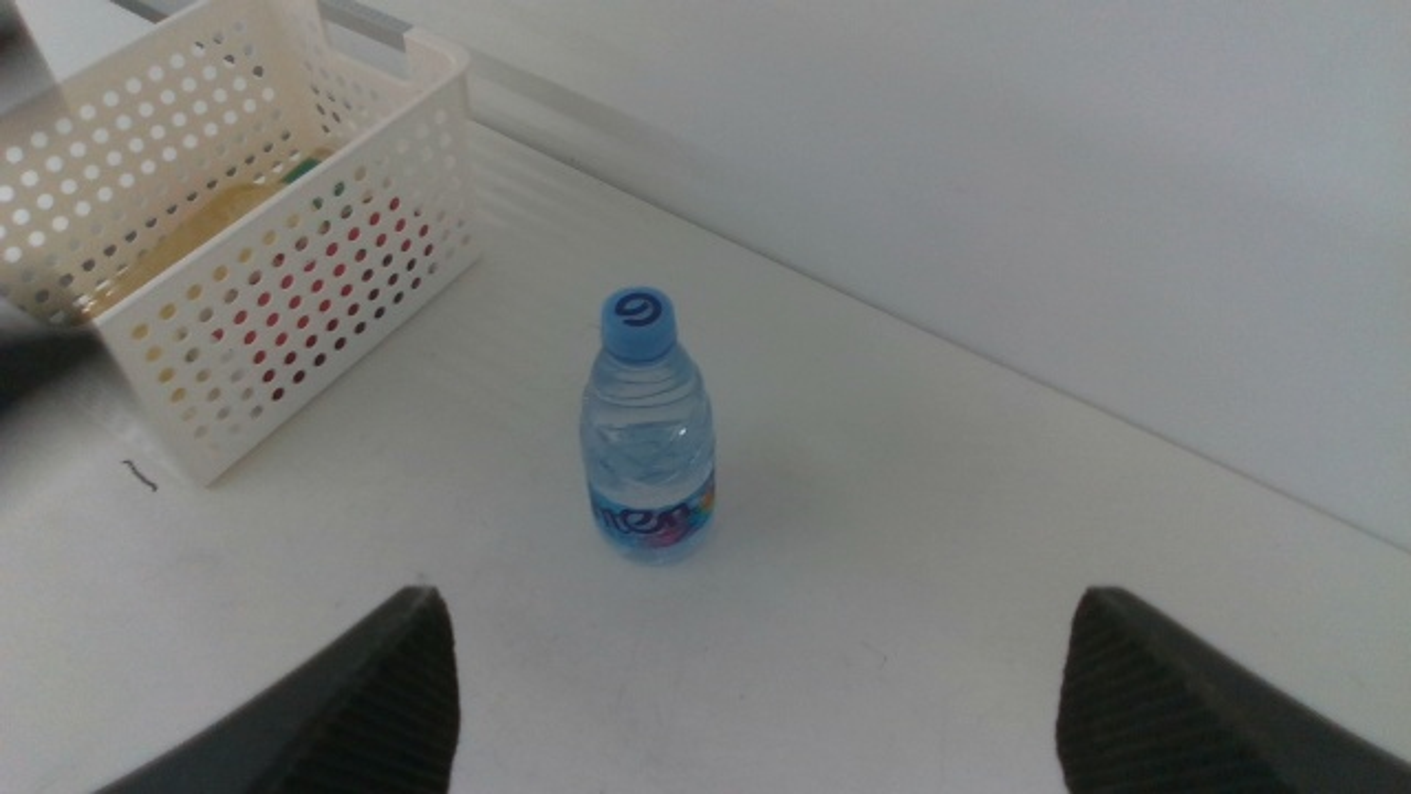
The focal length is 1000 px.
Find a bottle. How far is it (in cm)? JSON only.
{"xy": [653, 431], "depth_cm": 44.7}
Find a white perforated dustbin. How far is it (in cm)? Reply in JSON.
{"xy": [245, 228], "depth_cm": 47.9}
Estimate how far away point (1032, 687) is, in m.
0.50
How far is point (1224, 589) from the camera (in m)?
0.53
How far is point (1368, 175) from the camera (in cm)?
42.9
